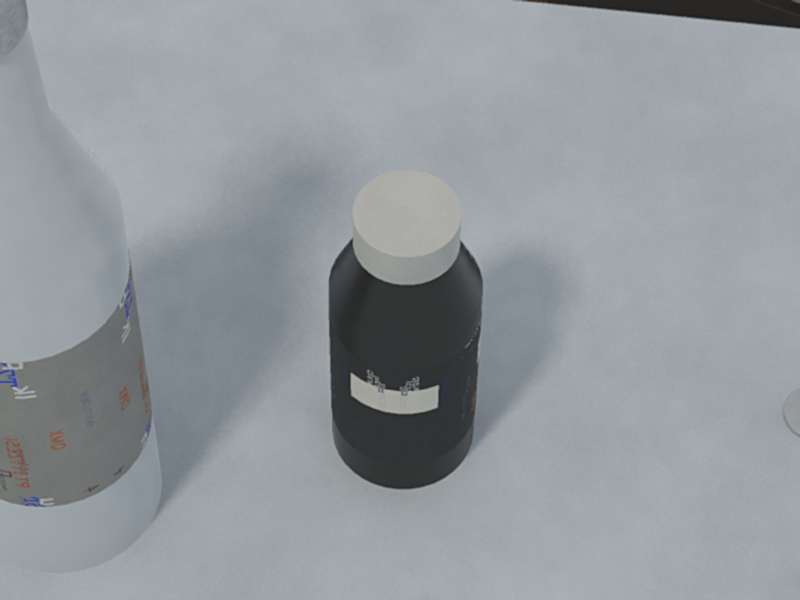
| estimated 3D distance, point [101, 225] to the bottle at [404, 334] | 101 millimetres. |
| lens-to-point [47, 571] distance | 695 millimetres. |
| which farther point [222, 283] or the bottle at [404, 334] | Point [222, 283]. |
| measured distance point [222, 283] to point [398, 422] | 105 millimetres. |
| camera depth of point [263, 301] | 753 millimetres. |
| camera depth of point [446, 265] | 637 millimetres. |
| further back: point [101, 225] or point [398, 422] | Point [398, 422]. |
